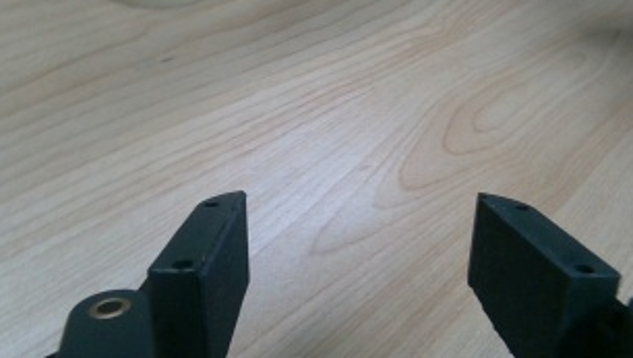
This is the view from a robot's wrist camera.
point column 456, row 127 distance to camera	19.5 cm
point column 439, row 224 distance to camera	16.0 cm
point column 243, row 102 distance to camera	18.5 cm
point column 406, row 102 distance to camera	20.0 cm
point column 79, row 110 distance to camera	16.9 cm
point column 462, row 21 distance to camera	25.0 cm
